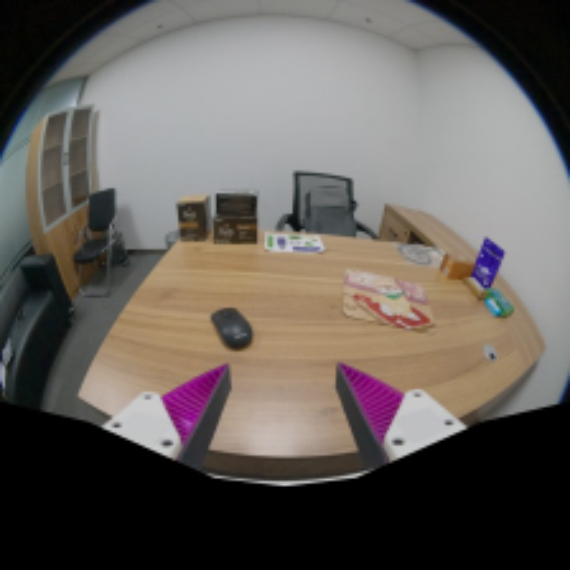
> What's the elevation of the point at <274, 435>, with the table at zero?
About 0 millimetres
